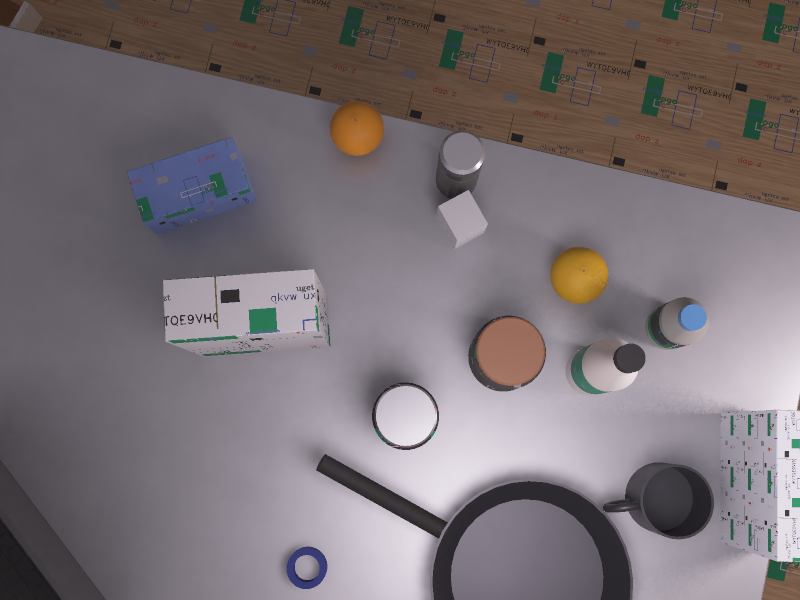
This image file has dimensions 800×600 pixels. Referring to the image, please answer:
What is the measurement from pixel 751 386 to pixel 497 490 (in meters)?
0.349

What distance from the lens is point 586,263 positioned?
1223mm

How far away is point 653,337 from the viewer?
49.29 inches

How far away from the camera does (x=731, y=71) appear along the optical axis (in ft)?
7.086

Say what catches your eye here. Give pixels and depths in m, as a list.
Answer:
- bottle (677, 323): 1.179 m

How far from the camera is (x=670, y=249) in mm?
1291

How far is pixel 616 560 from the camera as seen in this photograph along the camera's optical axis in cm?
121.3

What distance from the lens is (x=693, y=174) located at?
213.0cm

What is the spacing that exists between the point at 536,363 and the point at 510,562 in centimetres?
25.6

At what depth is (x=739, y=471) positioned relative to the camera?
1185 mm

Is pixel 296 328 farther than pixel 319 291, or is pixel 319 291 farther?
pixel 319 291

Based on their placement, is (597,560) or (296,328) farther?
(597,560)

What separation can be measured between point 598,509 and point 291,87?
1270 millimetres

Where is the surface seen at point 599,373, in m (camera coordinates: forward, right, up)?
(1.111, 0.219, -0.081)

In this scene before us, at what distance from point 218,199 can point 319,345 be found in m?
0.216

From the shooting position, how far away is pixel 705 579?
1237 mm

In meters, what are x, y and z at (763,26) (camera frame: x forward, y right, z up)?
(2.173, 0.781, 0.588)

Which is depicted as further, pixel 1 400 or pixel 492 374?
pixel 1 400
